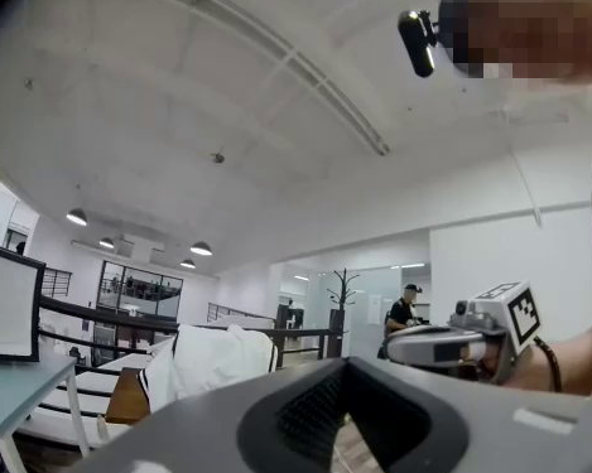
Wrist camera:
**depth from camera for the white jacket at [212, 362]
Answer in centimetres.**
49.7

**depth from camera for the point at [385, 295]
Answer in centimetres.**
373.2

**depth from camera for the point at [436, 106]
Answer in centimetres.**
166.4

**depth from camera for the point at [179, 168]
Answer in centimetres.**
381.8

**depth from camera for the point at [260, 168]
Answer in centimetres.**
368.6

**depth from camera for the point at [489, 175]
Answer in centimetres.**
128.4

